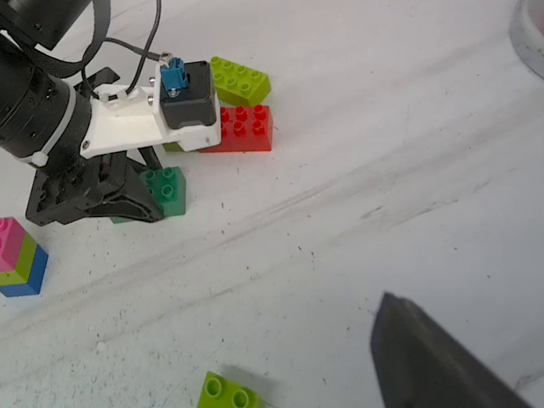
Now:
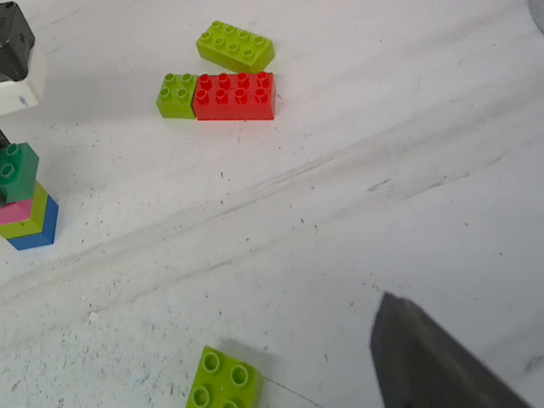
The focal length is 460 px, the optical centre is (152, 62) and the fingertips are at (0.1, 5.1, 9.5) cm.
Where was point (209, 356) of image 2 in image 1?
[212, 381]
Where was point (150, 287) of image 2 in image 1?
[155, 316]
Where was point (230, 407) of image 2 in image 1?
out of view
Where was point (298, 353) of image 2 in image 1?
[297, 378]
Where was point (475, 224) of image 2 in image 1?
[464, 247]
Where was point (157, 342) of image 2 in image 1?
[162, 370]
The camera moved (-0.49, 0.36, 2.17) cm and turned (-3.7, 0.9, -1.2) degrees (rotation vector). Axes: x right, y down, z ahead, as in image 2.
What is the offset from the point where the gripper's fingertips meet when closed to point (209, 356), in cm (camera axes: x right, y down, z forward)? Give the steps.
In image 1: (212, 381)
Lens distortion: small
Corrected for the turn = (212, 381) rotated by (3.7, -0.9, 1.2) degrees = (196, 339)
Disparity in y = 339 - 356 = -17 px
Pixels from centre = 339 - 62 = 277 px
Depth = (focal length * move down - pixels from centre * move ahead) / disparity = (460 * 0.36 - 277 * 2.17) / (-17) = (165.6 - 601.09) / (-17) = -435.49 / (-17) = 25.6 cm
Right of the camera ≈ 3.2 cm
Down from the camera ≈ 15.3 cm
From the fingertips = (right, down, depth) - fingertips = (3.2, 15.3, 25.6) - (0.1, 5.1, 9.5) = (3.1, 10.2, 16.1) cm
If I closed now, would that point be between the fingertips? no
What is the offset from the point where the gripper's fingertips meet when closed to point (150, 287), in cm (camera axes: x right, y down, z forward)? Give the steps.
In image 1: (155, 316)
Lens distortion: small
Corrected for the turn = (155, 316) rotated by (3.7, -0.9, 1.2) degrees = (143, 278)
Disparity in y = 278 - 287 = -9 px, too small to triangulate
Depth ≈ 31.3 cm
Right of the camera ≈ -0.1 cm
Down from the camera ≈ 14.2 cm
From the fingertips = (right, down, depth) - fingertips = (-0.1, 14.2, 31.3) - (0.1, 5.1, 9.5) = (-0.2, 9.1, 21.8) cm
If I closed now, would that point be between the fingertips? no
